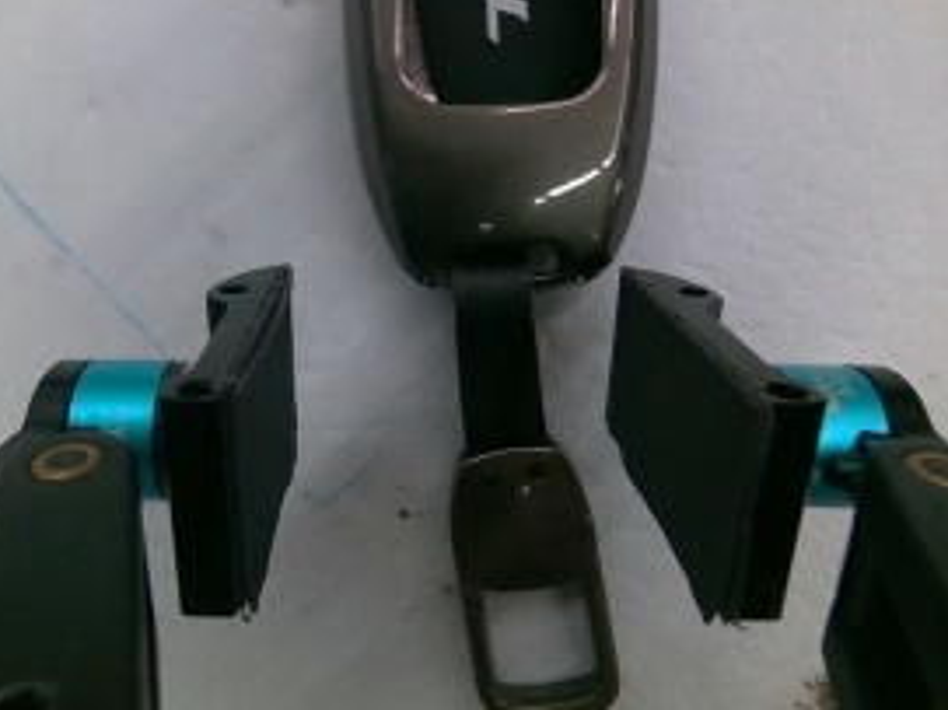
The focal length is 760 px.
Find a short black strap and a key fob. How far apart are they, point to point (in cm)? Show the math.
Short black strap: pixel (491, 316), depth ~ 10.3 cm
Key fob: pixel (501, 33), depth ~ 9.9 cm
Gap in the image plane ~ 3.7 cm
Depth gap = 10.3 - 9.9 = 0.4 cm
Straight-line distance = sqrt(gap in the image plane**2 + depth gap**2) = sqrt(3.7**2 + 0.4**2) = 3.7 cm
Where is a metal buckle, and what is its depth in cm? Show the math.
Position in the image: (522, 512)
Opposite edges: (463, 594), (601, 569)
Apparent span = sqrt((601 - 463)**2 + (594 - 569)**2) = 140 px
Real span ~ 2.1 cm
Depth = focal length * real span / apparent span = 760 * 2.1 / 140 = 11.4 cm
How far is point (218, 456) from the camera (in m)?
0.069
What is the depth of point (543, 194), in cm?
9.8
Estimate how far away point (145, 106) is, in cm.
12.3
